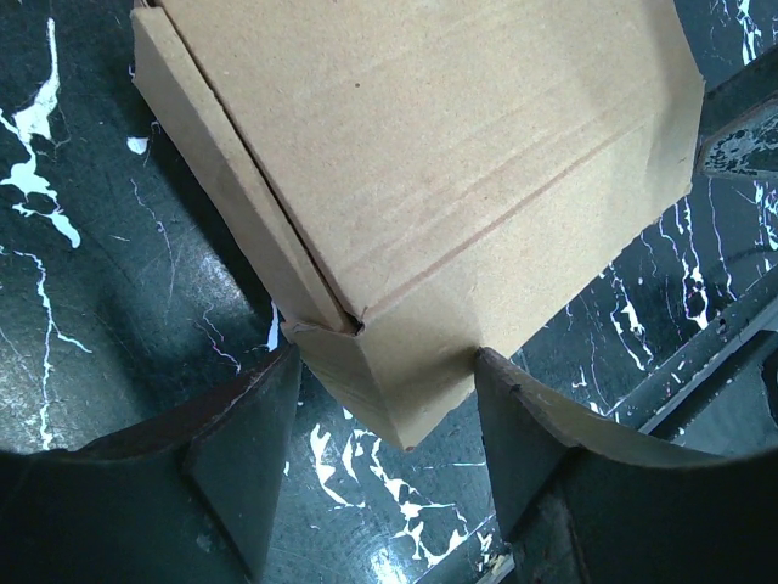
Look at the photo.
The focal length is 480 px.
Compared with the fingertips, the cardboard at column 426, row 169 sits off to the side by 11 mm to the right.
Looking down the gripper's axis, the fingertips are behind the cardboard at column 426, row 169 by 25 mm.
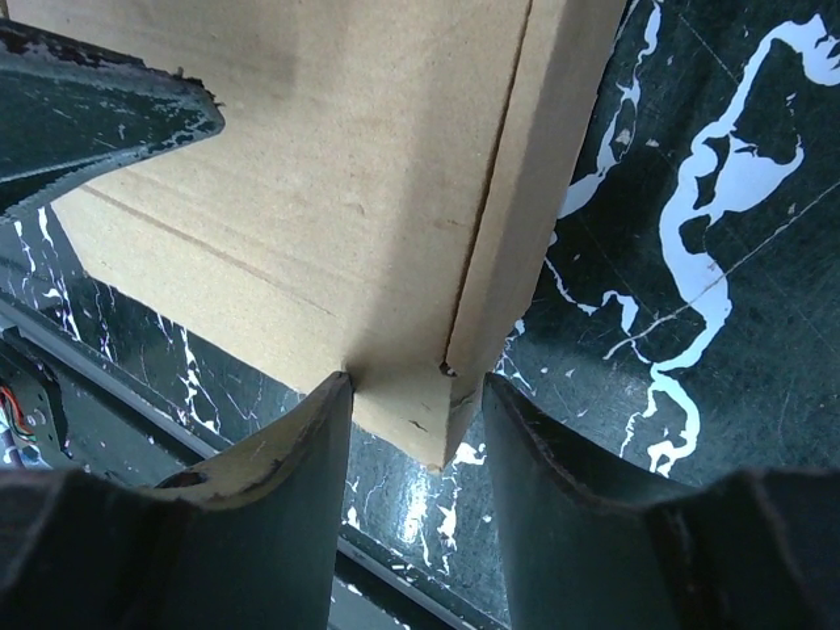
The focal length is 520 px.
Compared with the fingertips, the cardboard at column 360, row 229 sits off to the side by 13 mm to the left.
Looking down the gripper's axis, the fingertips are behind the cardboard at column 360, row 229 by 13 mm.
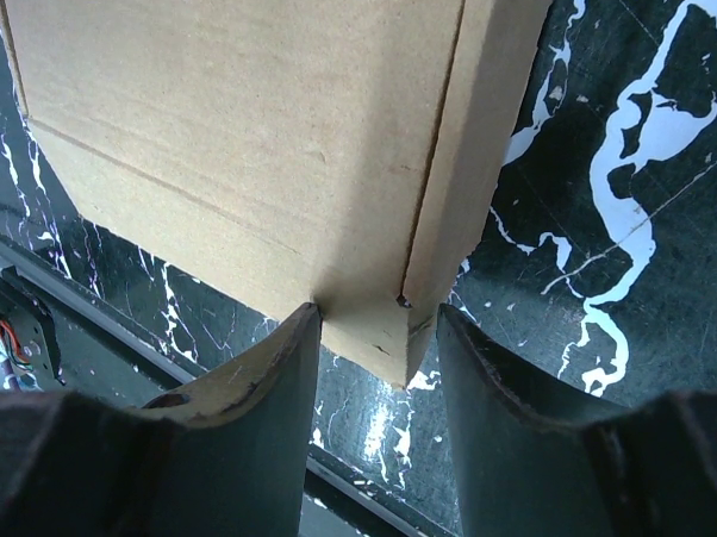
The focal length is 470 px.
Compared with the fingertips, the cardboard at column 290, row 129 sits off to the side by 22 mm to the left.
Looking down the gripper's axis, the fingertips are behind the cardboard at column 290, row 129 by 19 mm.
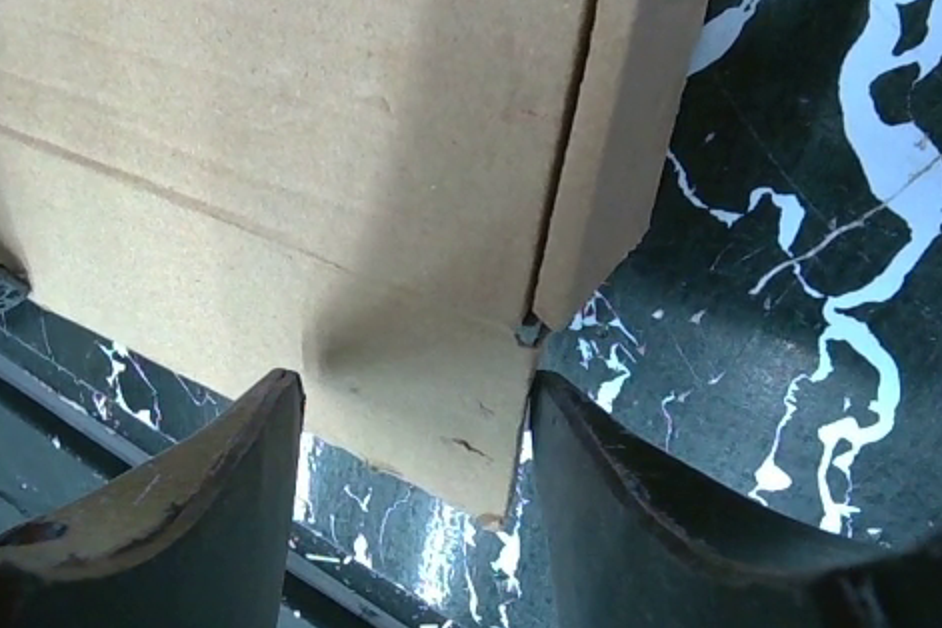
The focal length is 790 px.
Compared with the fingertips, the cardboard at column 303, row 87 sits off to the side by 18 mm to the left.
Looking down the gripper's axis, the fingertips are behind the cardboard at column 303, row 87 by 24 mm.
